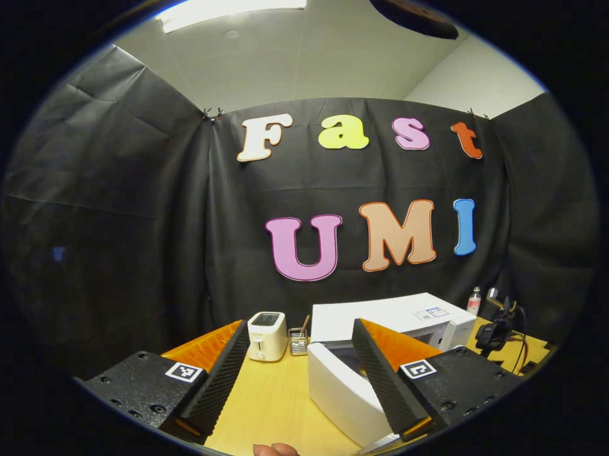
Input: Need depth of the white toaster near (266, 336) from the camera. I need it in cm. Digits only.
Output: 51.3
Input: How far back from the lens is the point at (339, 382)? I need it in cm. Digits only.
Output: 22.1
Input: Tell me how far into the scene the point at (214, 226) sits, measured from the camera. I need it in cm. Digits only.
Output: 75.2
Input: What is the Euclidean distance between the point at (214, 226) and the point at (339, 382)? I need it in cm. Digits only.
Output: 72.7
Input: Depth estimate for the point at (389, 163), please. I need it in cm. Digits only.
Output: 77.5
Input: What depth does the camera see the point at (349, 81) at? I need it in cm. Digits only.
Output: 157.4
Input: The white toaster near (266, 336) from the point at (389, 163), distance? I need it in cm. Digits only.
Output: 87.1
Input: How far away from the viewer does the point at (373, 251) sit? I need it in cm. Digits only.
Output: 73.2
